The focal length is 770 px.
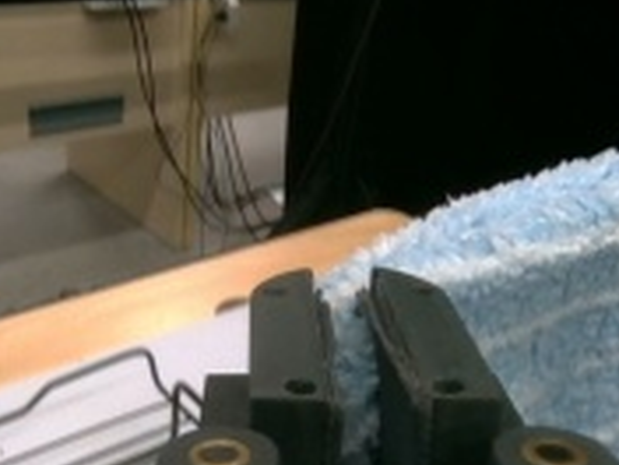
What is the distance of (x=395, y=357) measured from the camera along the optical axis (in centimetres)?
8.6

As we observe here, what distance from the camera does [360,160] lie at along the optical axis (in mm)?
1629

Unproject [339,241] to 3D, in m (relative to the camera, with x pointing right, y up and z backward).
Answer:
(0.026, -0.009, -0.708)

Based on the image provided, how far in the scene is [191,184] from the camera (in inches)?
69.61

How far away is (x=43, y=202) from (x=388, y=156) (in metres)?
0.949

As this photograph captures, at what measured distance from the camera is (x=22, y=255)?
1.759 metres

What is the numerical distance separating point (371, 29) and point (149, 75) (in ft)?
1.522

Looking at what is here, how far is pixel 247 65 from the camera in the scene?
1734 millimetres

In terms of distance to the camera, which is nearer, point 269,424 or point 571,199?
point 269,424

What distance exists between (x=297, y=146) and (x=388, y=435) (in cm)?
154.6

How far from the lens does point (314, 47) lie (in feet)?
4.979

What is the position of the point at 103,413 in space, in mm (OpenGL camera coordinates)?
(-118, -104, -426)

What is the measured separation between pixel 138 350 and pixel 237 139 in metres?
1.377

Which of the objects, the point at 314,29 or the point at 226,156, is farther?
the point at 226,156

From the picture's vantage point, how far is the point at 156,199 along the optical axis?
73.42 inches

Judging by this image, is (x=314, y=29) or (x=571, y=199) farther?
(x=314, y=29)

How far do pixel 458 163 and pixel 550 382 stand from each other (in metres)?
1.520

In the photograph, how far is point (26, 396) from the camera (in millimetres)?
431

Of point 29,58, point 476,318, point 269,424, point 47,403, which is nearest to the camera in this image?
point 269,424

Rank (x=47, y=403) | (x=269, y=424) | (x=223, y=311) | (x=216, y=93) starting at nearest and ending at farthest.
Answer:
(x=269, y=424) → (x=47, y=403) → (x=223, y=311) → (x=216, y=93)

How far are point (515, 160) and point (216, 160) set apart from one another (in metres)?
0.697

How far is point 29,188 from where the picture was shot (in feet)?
6.857

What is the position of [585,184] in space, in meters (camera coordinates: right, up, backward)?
(0.049, 0.008, -0.139)
